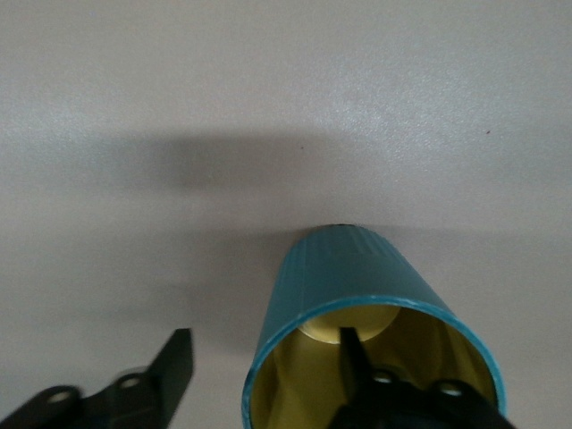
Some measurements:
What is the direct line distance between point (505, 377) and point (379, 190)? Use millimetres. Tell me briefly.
Just about 140 millimeters.
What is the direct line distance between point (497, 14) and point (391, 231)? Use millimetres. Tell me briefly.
Just about 119 millimeters.
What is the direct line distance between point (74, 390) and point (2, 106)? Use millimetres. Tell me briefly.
Just about 170 millimeters.
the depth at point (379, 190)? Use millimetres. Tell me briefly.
It's 189 millimeters away.
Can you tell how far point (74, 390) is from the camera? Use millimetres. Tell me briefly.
Maybe 107 millimeters.
